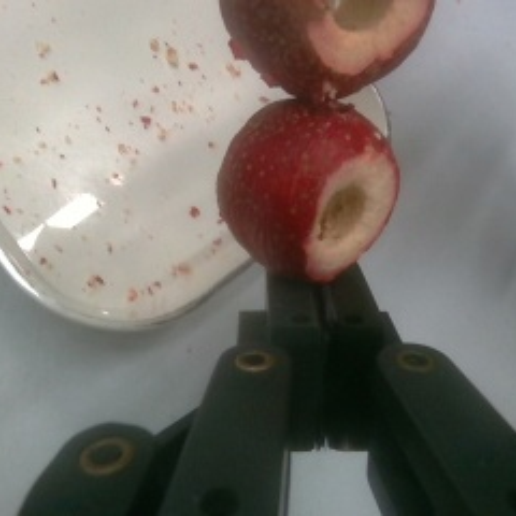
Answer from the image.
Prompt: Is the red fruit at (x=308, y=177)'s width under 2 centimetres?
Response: no

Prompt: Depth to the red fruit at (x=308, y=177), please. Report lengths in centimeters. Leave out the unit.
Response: 7.9

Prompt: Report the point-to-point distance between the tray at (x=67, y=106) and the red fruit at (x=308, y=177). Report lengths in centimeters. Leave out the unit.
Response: 8.8

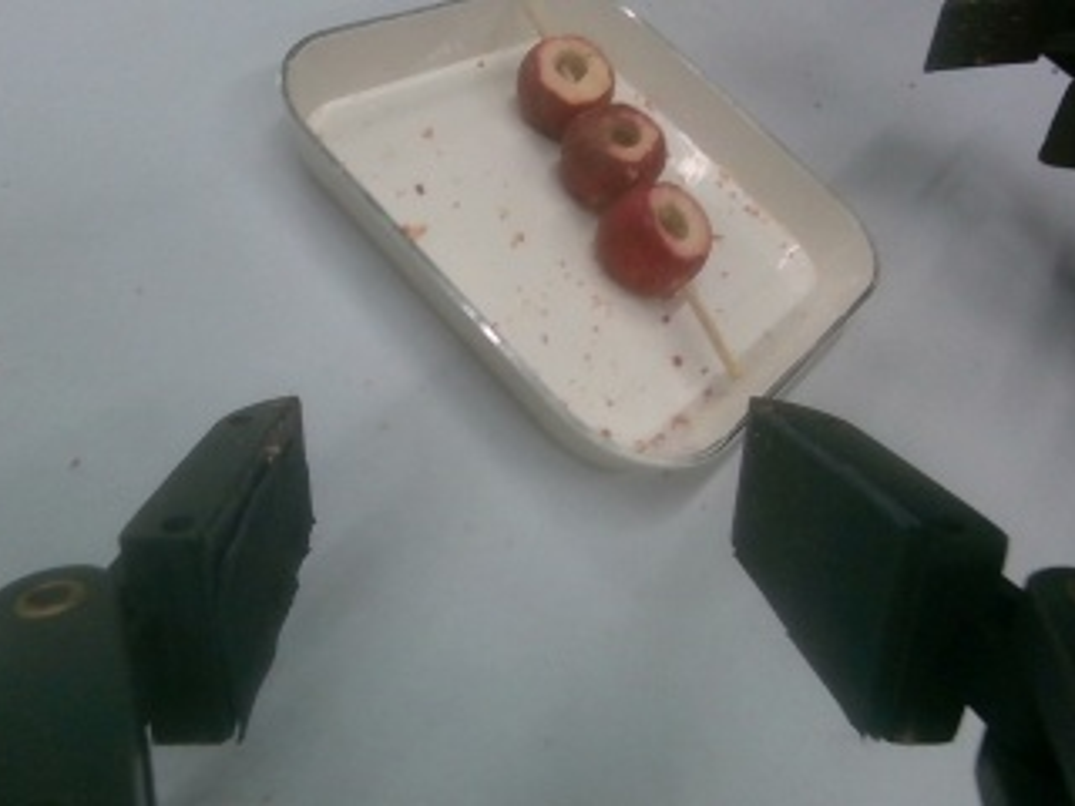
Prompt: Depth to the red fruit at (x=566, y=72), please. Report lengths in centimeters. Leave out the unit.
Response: 22.7

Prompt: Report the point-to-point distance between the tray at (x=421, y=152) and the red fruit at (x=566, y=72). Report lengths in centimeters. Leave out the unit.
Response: 5.8

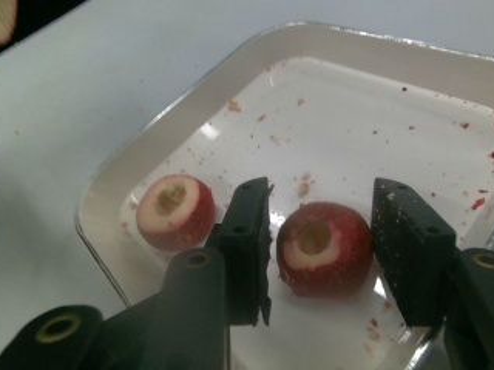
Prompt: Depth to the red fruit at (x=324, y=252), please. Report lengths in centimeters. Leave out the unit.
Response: 8.7

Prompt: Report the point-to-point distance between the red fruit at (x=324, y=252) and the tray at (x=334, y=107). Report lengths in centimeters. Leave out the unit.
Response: 8.9

